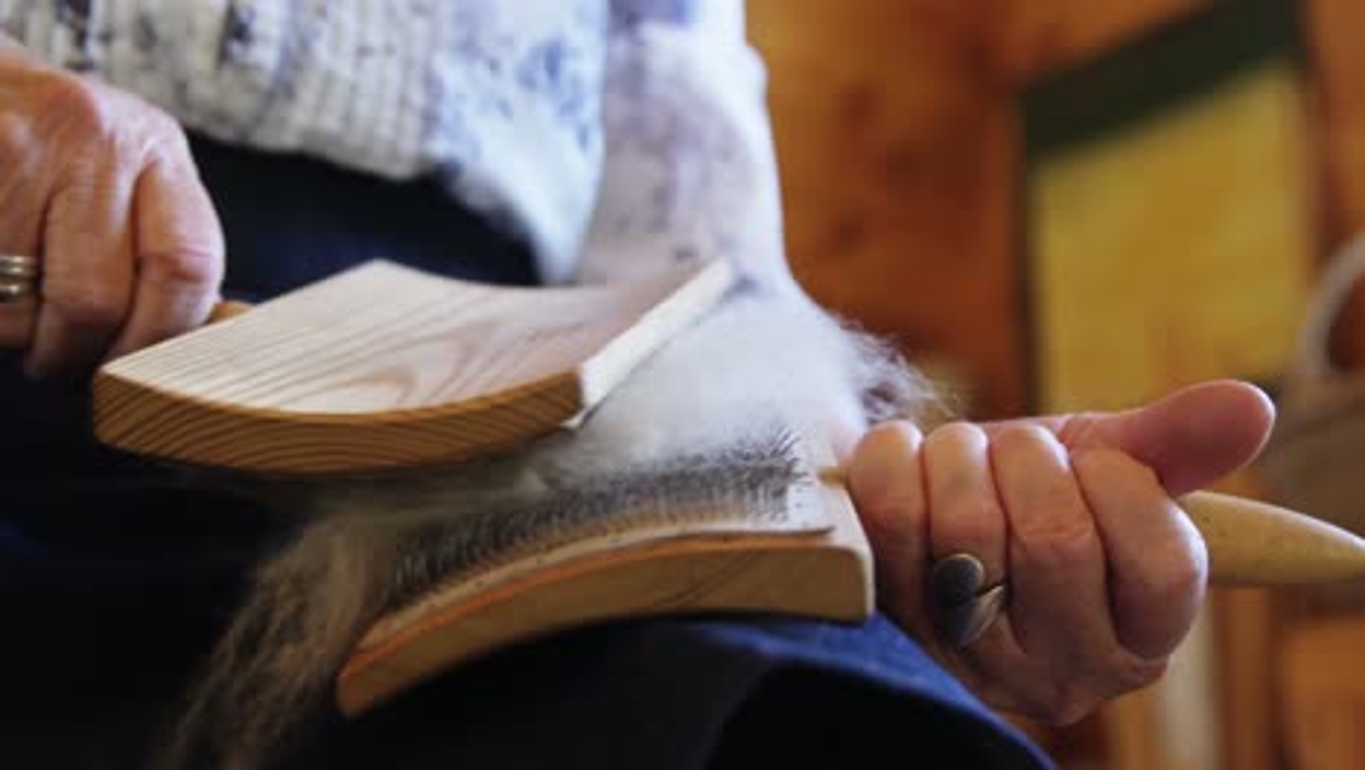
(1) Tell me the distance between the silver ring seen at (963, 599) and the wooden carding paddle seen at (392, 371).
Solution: 7.2 inches
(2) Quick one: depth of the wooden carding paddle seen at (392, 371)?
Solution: 28.7 inches
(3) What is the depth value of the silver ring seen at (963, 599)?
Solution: 26.9 inches
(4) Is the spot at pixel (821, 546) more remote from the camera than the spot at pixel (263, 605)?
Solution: no
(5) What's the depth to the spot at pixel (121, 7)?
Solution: 34.5 inches
